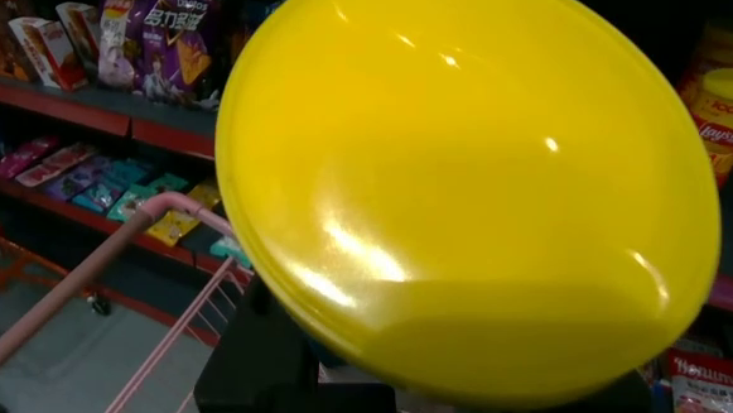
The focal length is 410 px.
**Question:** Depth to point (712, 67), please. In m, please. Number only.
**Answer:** 0.567

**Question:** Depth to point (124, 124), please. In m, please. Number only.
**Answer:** 0.848

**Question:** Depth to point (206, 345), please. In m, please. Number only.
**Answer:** 1.385

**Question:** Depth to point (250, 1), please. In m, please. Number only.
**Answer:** 0.746

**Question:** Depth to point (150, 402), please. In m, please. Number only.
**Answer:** 1.296

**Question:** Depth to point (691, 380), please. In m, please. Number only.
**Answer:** 0.778

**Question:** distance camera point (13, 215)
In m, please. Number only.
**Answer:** 1.827

